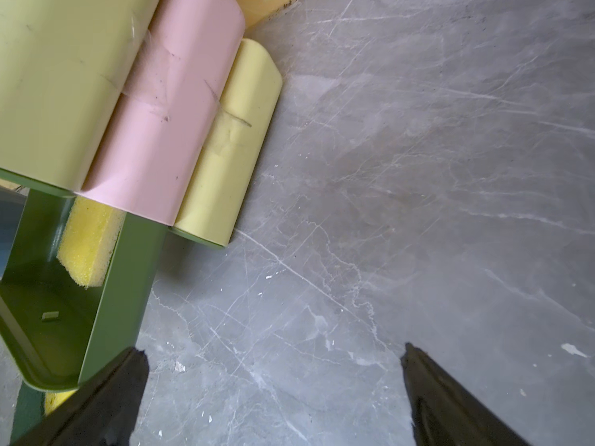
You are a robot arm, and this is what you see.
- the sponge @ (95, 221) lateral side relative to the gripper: left
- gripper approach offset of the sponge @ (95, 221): 0.16 metres
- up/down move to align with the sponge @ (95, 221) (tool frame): 0.04 metres down
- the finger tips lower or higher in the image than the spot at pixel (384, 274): lower
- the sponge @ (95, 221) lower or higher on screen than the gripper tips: higher
